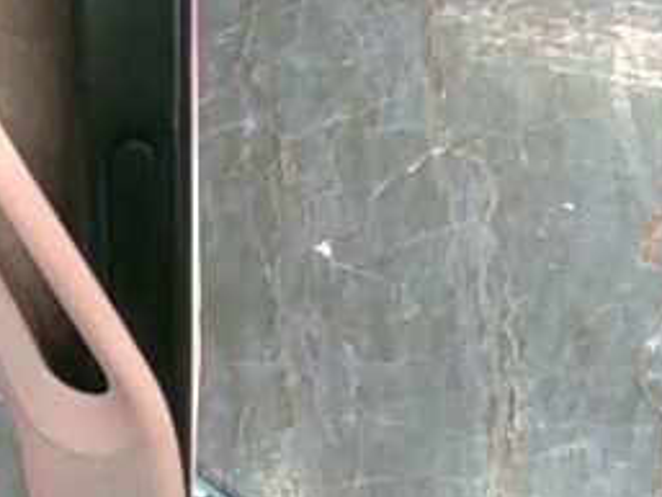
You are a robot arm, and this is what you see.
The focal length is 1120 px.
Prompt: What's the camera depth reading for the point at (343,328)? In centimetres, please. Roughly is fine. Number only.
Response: 32

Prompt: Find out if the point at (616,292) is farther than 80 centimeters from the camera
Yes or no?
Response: no

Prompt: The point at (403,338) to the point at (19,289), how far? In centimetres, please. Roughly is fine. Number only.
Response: 25

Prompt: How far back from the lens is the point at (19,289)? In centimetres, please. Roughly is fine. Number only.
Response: 7

